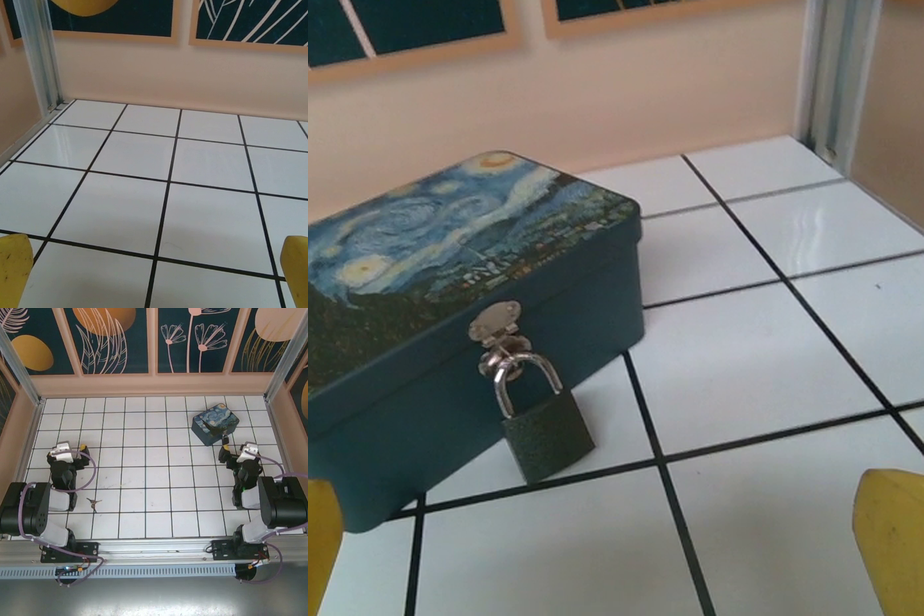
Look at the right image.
[request] What's nearer the camera in this picture, the blue swirl-painted box at pixel column 409, row 297 or the point at column 371, row 52?
[reply] the blue swirl-painted box at pixel column 409, row 297
[request] What's nearer the camera in this picture, the point at column 779, row 548 or the point at column 696, row 223?
[reply] the point at column 779, row 548
[request] What's nearer the camera in this picture, the padlock at pixel column 544, row 432 or the point at column 915, row 235?
[reply] the padlock at pixel column 544, row 432
[request] What's nearer the camera in this picture, the point at column 486, row 576 or the point at column 405, row 254?
[reply] the point at column 486, row 576
[request] Report the depth value at the point at column 809, row 512.
[reply] about 195 millimetres
